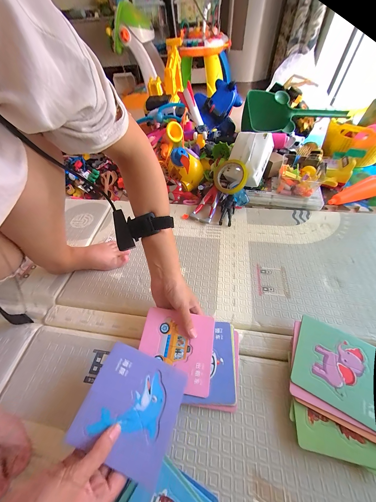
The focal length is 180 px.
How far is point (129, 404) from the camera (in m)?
0.24
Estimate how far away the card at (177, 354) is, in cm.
30.6
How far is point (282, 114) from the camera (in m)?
0.61
